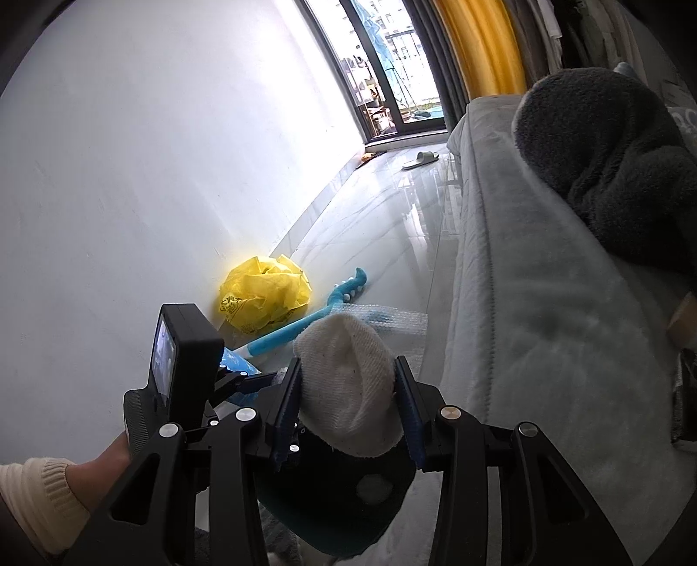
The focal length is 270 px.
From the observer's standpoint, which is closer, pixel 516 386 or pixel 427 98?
pixel 516 386

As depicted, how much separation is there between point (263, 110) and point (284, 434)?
142.1cm

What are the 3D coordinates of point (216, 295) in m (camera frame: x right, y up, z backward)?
(-0.498, -0.007, -0.926)

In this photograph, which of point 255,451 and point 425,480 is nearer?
point 255,451

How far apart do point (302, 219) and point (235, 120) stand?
623mm

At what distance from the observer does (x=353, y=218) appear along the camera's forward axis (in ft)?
4.279

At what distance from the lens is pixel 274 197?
1.179 m

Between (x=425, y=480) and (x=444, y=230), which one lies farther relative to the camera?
(x=444, y=230)

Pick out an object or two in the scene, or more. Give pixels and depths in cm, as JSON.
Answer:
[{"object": "white cloth", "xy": [348, 391], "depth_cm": 9.9}]

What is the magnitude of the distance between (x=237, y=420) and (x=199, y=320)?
0.111 m

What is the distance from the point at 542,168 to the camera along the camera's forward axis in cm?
22.4

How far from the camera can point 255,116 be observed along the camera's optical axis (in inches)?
40.17

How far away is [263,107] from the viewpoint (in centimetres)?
105.1

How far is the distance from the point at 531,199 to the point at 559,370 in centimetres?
22.1

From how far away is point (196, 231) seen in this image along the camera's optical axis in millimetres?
840

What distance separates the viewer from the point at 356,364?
0.106m

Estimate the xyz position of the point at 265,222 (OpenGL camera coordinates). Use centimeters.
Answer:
(-37.1, 31.9, -114.1)

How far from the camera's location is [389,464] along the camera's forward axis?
476 millimetres
